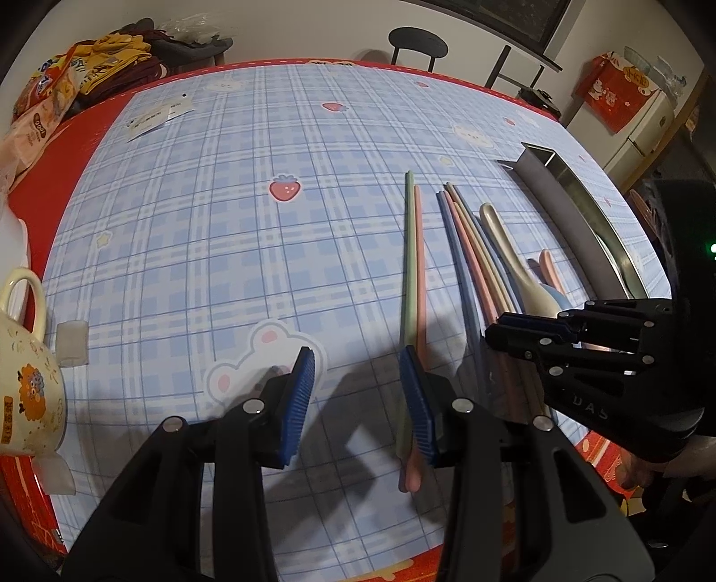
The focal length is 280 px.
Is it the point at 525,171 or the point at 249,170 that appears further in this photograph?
the point at 525,171

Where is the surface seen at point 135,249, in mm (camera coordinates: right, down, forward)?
(-162, -27, 151)

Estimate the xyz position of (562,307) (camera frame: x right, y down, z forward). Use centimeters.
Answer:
(16.7, 1.7, 18.0)

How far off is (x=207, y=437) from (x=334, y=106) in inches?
13.27

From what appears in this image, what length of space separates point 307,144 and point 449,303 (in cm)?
18.9

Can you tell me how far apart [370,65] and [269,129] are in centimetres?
31.9

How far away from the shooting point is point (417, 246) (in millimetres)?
196

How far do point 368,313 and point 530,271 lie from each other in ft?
0.522

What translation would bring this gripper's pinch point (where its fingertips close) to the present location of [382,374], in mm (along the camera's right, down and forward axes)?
(14, 14, 20)

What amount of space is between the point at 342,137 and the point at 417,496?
0.299 m

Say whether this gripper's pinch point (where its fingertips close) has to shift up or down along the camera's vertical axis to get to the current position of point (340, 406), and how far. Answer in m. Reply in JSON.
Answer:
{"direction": "down", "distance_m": 0.029}

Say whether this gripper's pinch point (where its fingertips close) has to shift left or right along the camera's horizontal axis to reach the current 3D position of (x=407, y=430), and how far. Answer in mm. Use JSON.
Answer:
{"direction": "right", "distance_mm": 28}

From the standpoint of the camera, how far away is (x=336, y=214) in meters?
0.196

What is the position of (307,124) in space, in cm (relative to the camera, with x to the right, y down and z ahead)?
(-5.3, -17.0, 24.8)

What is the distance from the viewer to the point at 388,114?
290 millimetres

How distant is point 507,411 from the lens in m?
0.151

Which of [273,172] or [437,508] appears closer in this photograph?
[437,508]

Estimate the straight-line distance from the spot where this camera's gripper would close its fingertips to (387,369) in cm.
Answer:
3.0

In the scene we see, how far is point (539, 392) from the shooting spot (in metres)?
0.159

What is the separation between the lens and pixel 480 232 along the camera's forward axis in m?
0.217

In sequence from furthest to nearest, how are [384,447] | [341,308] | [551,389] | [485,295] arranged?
[485,295] > [341,308] > [384,447] > [551,389]

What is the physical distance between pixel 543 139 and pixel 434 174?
0.405 metres

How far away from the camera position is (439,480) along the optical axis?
0.410ft

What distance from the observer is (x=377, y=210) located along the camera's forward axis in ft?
0.677

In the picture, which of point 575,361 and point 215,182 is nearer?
point 575,361

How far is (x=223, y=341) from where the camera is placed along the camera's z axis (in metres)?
0.140

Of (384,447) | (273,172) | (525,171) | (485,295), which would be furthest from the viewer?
(525,171)
